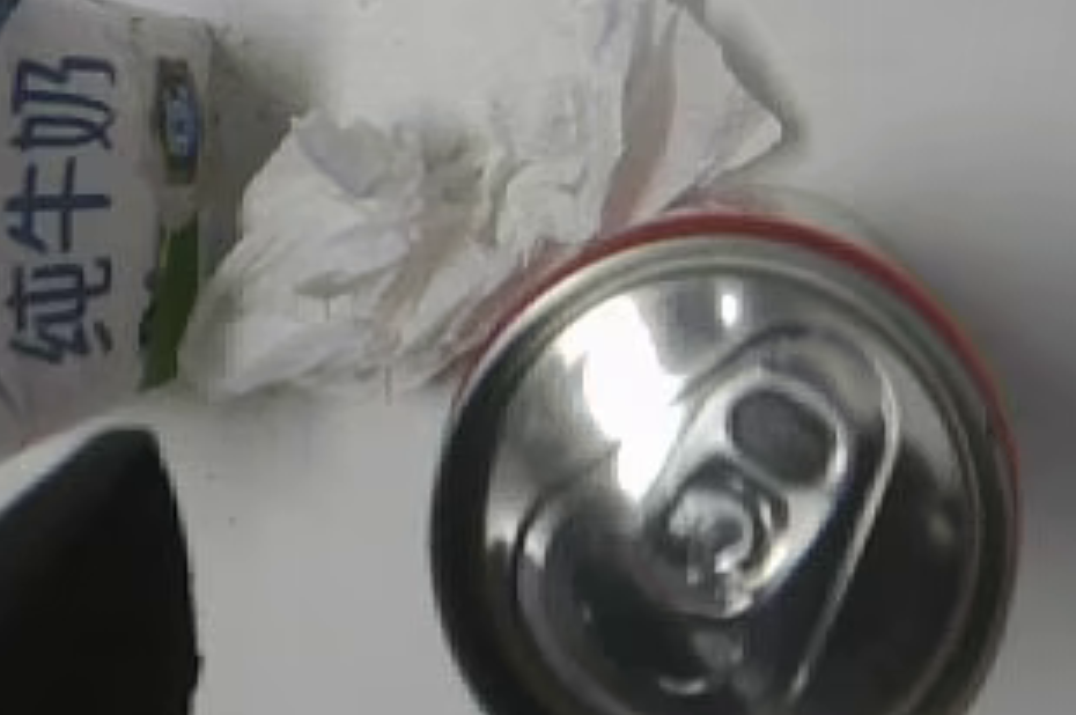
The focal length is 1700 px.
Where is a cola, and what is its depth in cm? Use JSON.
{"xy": [730, 522], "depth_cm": 15.4}
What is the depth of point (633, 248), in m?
0.157
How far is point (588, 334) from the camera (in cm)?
15.6
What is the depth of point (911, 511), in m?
0.155
